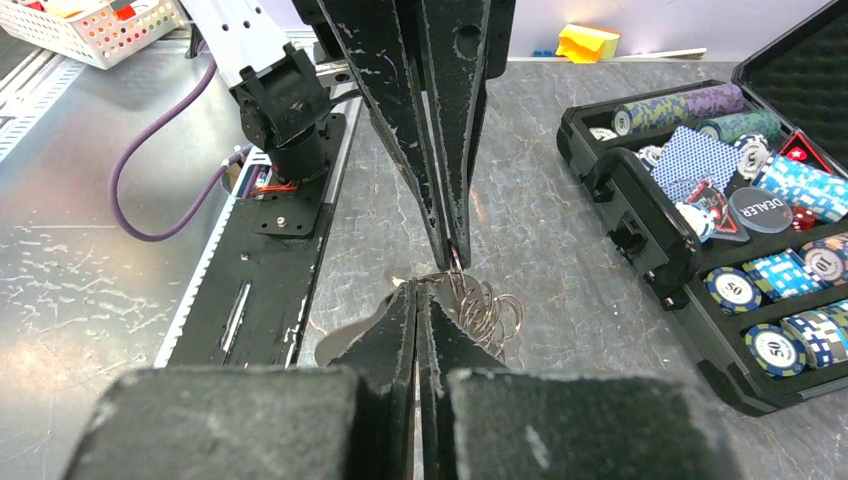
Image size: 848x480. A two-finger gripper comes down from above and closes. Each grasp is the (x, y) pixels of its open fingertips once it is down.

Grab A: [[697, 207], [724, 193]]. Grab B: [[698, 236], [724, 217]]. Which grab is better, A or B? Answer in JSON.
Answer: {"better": "A", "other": "finger_hits_object"}

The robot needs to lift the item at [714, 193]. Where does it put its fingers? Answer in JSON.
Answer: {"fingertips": [[688, 210], [729, 188]]}

